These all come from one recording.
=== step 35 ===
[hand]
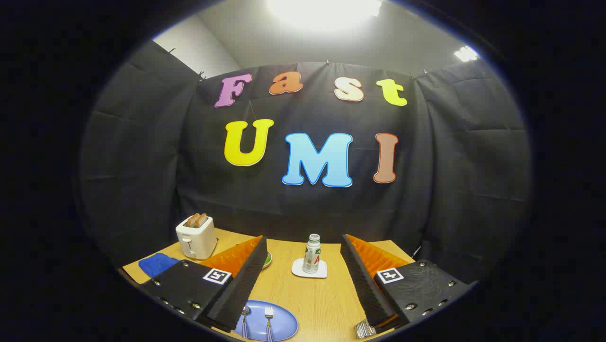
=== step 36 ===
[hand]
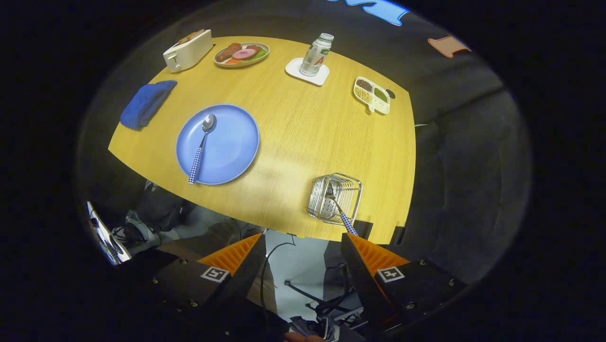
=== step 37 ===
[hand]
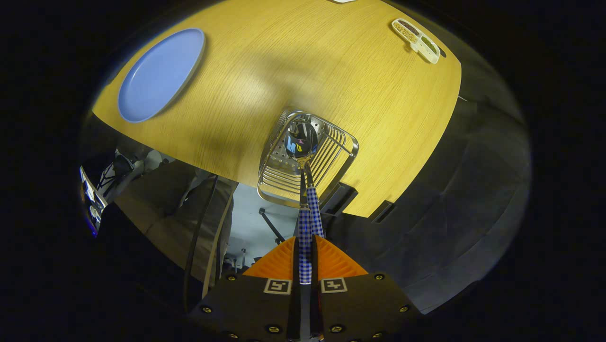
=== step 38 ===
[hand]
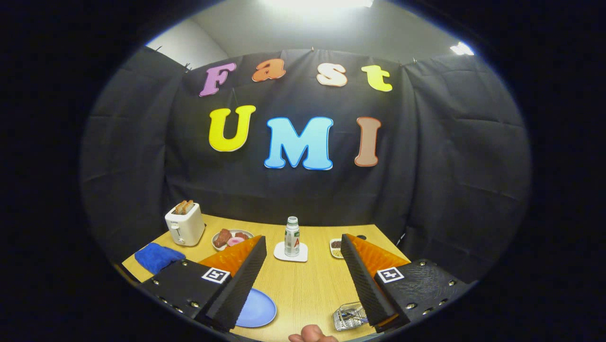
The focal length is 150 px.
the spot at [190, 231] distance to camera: 44 centimetres.
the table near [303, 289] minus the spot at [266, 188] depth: -43 centimetres.
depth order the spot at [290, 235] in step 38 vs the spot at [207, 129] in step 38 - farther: The spot at [207, 129] in step 38.
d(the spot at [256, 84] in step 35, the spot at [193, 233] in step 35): 91 centimetres.
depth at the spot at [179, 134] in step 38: 71 centimetres.
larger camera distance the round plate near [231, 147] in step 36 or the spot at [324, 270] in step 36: The spot at [324, 270] in step 36.
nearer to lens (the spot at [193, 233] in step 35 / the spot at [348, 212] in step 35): The spot at [193, 233] in step 35.
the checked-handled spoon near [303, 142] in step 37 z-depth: 17 centimetres.
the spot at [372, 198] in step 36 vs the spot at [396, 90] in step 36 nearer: The spot at [372, 198] in step 36.
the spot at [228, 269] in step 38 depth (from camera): 7 centimetres.
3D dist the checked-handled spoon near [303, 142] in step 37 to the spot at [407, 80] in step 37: 25 centimetres.
